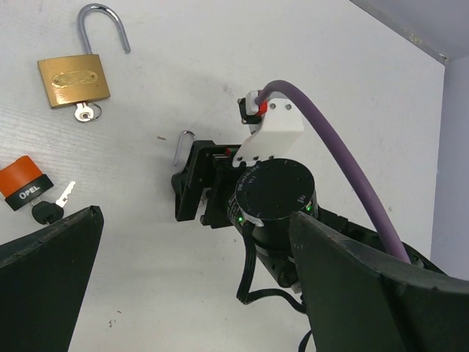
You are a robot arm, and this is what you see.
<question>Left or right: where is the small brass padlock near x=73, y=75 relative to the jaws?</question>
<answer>Going by the photo, left.</answer>
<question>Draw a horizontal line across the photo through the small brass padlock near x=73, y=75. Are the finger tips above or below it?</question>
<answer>The finger tips appear below the small brass padlock near x=73, y=75 in the photo.</answer>
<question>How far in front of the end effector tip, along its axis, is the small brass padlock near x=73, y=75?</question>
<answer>Close to 9.0 inches.</answer>
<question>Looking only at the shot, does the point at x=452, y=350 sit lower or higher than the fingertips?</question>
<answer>In the shot, the point at x=452, y=350 appears lower than the fingertips.</answer>
